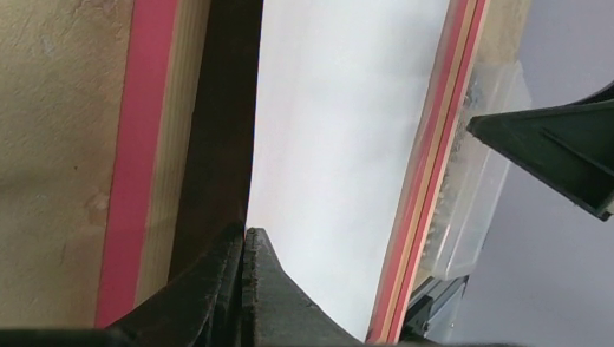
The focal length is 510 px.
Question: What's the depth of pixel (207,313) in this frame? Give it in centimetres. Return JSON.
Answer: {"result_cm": 8}

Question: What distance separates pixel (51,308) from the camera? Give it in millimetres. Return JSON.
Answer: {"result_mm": 164}

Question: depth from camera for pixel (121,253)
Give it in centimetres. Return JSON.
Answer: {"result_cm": 18}

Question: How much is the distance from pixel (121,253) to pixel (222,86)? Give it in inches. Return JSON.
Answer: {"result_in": 3}

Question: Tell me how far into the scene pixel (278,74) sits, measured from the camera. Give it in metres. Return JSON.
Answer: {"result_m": 0.22}

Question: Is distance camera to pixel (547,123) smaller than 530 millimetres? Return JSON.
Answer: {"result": true}

